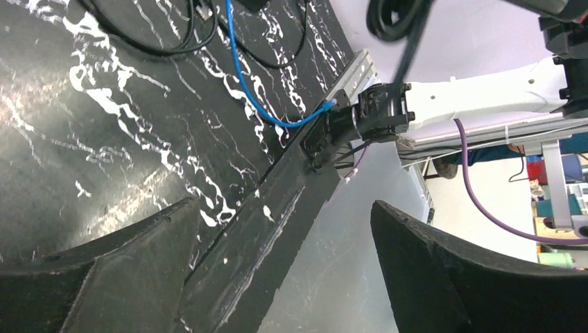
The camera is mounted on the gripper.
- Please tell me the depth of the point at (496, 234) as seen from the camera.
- 2.466 metres
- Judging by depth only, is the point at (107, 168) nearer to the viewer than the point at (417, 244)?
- nope
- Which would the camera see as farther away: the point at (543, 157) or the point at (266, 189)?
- the point at (543, 157)
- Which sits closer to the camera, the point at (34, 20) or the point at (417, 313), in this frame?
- the point at (417, 313)
